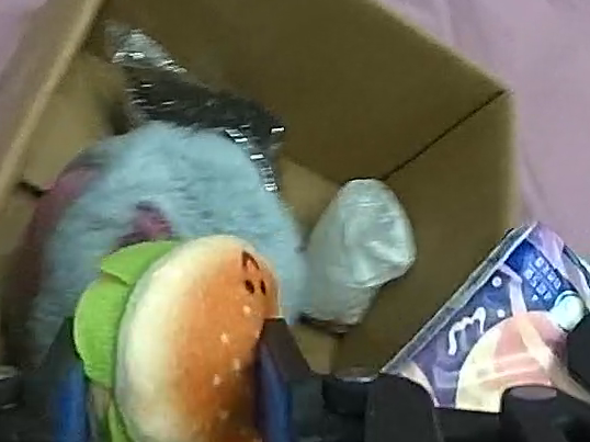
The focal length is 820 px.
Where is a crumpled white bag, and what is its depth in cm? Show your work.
Position in the image: (358, 239)
Opposite edges: (316, 223), (383, 286)
Size in the image = √((383 - 316)² + (286 - 223)²) = 92 px
Physical size ≈ 3.4 cm
Depth = focal length × physical size / size in the image = 820 × 3.4 / 92 = 30.3 cm
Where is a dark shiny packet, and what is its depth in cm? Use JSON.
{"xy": [189, 97], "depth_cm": 30.1}
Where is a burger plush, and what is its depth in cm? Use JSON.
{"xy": [189, 361], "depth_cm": 12.7}
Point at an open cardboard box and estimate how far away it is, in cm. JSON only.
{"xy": [298, 25], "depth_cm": 29.0}
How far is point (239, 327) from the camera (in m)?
0.134
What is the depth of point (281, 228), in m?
0.220
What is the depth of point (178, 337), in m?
0.128
